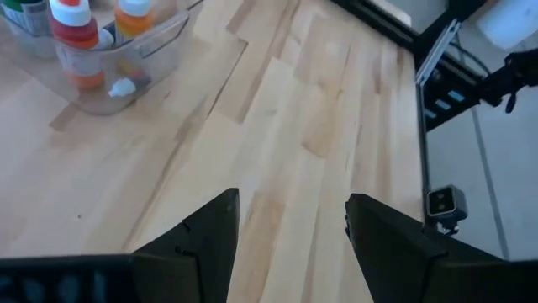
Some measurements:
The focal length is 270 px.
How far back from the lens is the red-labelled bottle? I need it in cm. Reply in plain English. Roughly 23.3 cm.
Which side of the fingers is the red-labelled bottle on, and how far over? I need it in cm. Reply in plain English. Roughly 18.2 cm to the left.
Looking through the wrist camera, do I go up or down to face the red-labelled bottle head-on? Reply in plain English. Go up.
